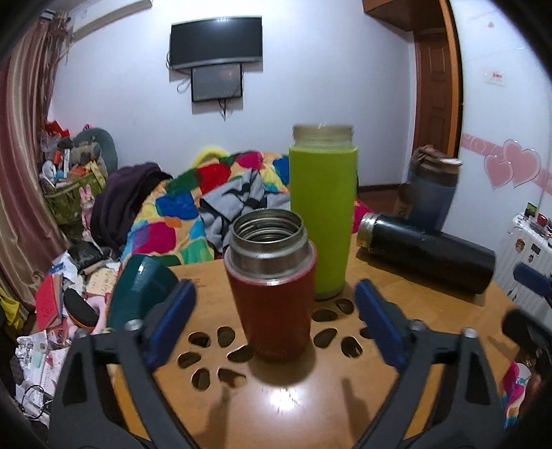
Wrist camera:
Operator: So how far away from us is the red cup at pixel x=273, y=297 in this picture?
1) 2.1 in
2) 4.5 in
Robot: 2
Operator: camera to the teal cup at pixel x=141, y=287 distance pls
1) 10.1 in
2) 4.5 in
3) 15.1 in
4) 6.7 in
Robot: 4
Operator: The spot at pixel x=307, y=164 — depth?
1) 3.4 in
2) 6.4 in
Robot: 2
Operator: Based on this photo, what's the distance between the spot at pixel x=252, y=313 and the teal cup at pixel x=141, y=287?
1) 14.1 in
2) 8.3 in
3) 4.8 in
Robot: 3
